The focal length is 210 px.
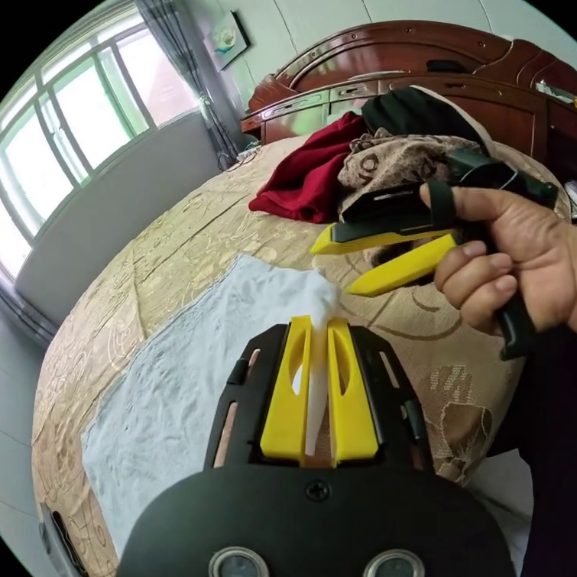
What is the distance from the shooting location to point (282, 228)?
46.8cm

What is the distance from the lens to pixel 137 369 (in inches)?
12.38

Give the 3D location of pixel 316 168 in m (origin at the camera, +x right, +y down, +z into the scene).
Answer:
(0.053, -0.258, 0.427)

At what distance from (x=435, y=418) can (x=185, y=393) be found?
29.4cm

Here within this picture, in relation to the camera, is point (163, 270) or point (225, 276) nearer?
point (225, 276)

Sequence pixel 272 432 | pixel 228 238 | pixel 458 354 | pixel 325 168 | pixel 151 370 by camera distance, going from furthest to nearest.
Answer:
pixel 228 238 → pixel 325 168 → pixel 151 370 → pixel 458 354 → pixel 272 432

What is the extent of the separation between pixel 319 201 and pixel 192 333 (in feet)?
1.019

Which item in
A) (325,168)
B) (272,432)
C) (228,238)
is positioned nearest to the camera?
(272,432)

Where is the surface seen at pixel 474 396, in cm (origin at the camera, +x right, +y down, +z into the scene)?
(17.1, 9.4, 13.2)

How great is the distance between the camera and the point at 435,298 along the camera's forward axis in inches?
8.58

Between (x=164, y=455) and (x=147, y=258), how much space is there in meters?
0.731

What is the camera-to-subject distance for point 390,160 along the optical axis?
0.892ft

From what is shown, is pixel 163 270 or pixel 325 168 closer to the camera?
pixel 325 168

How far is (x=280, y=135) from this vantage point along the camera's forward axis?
1246mm

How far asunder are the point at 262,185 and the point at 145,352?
2.134ft

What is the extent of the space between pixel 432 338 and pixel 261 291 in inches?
9.06

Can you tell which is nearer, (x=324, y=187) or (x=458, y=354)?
(x=458, y=354)

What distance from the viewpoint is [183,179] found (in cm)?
174.8

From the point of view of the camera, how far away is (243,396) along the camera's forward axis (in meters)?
0.074

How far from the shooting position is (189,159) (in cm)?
169.6

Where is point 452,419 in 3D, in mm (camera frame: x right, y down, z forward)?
(142, 111, 129)

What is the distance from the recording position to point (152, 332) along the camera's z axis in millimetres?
395

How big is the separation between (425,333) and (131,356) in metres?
0.527
